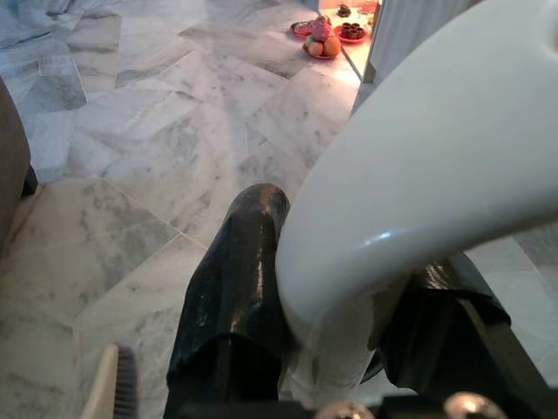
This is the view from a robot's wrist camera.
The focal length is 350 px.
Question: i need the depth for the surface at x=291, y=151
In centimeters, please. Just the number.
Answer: 114.2

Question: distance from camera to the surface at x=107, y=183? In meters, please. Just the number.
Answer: 1.033

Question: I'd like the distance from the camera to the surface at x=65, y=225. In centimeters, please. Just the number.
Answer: 94.1

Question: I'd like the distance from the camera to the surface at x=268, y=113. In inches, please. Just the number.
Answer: 49.5

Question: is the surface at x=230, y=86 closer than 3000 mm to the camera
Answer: Yes

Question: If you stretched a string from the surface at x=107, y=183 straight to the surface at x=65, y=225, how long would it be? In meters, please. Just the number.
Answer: 0.164

